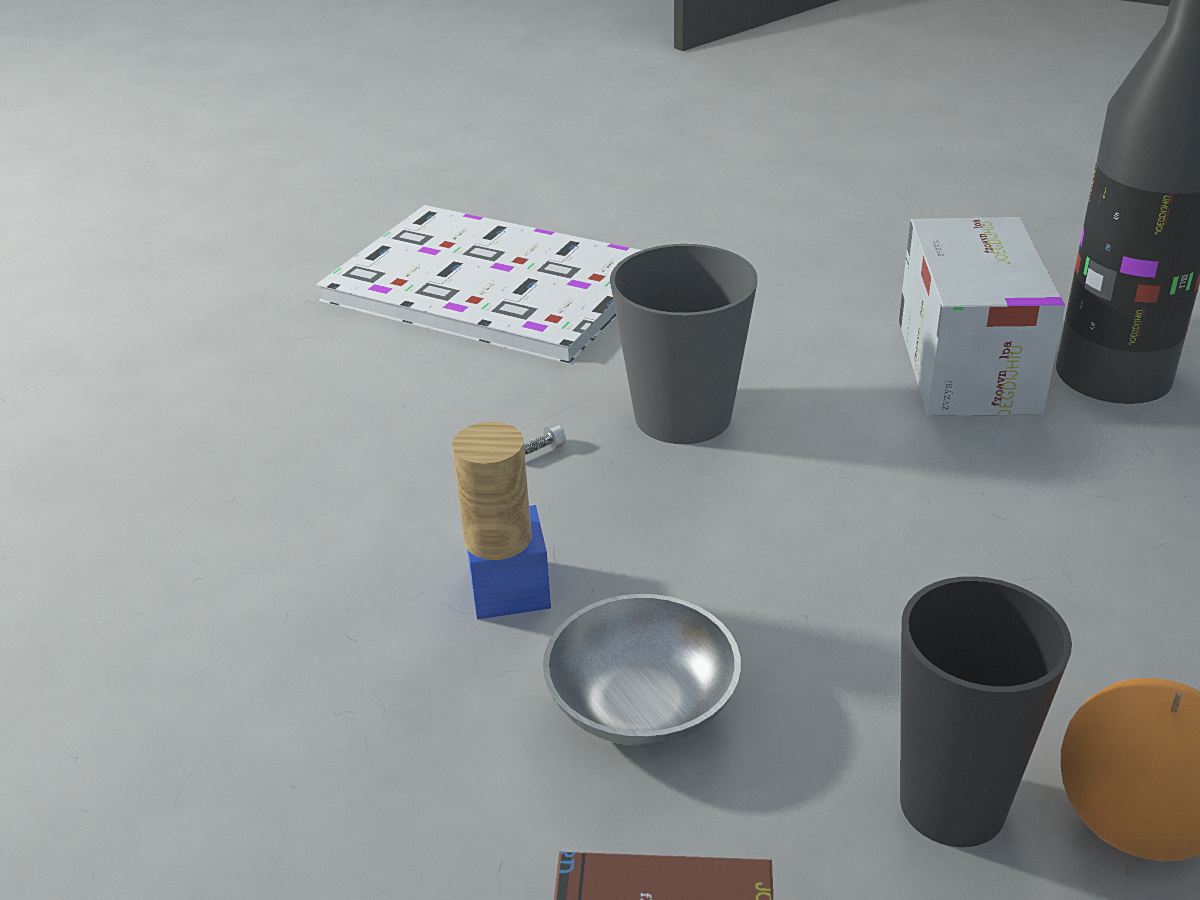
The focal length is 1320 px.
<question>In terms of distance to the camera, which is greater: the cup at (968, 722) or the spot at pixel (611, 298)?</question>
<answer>The spot at pixel (611, 298).</answer>
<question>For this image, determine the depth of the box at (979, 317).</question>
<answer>818 mm.</answer>
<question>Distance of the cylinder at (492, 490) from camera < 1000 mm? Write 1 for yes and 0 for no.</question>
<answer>1</answer>
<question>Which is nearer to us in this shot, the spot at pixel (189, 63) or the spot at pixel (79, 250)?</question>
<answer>The spot at pixel (79, 250).</answer>
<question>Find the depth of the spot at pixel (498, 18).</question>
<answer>1549 mm.</answer>
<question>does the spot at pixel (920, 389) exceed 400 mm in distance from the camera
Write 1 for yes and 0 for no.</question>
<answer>1</answer>
